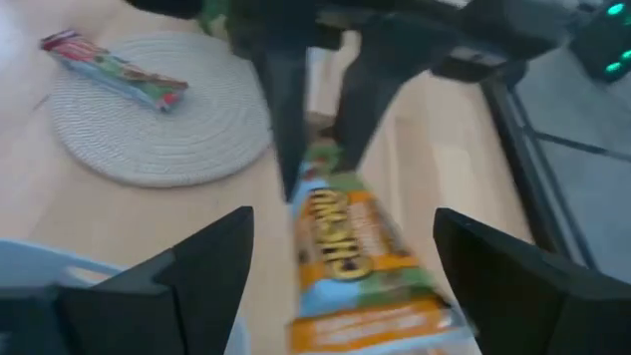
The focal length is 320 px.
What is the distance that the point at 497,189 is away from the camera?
1.186 feet

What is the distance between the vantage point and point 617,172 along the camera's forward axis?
1946mm

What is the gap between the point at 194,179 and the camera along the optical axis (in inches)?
10.45

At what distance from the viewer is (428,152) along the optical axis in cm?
36.6

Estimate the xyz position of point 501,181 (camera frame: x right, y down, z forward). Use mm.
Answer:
(214, 5, 371)

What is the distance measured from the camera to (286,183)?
0.129m

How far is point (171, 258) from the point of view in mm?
70

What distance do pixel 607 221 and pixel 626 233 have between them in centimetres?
9.8

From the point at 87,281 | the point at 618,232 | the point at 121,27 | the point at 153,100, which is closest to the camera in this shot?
the point at 87,281

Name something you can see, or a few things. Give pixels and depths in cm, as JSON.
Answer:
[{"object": "round woven disc", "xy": [165, 128], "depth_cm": 28.4}, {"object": "red bar", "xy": [111, 68], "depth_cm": 28.8}]

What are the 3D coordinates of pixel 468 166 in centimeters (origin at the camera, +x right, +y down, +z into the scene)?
(17.5, -1.3, 37.1)

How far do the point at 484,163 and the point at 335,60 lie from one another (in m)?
0.223

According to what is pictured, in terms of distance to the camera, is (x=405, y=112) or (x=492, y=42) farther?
(x=405, y=112)

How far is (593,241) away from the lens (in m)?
1.566

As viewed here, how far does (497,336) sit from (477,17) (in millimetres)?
120

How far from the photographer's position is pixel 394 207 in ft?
1.014

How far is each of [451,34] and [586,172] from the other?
2.314 metres

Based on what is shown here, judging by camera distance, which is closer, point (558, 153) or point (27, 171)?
point (27, 171)
